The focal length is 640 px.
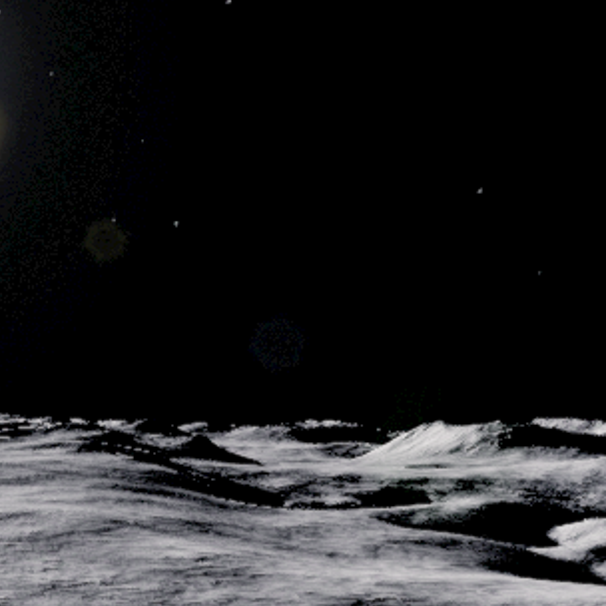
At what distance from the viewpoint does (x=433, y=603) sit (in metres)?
58.0

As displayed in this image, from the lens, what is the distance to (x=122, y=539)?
74.2 m

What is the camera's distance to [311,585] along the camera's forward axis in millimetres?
60211

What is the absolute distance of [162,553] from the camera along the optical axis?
225 feet

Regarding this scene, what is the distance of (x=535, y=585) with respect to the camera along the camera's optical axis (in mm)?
75169

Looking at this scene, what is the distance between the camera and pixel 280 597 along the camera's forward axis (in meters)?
55.1

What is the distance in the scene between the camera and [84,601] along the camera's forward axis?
1959 inches

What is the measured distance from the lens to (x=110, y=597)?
51251 millimetres

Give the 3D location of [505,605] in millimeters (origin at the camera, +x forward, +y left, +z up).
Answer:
(59510, -15951, -26007)

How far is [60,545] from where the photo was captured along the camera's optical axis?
68.6 m
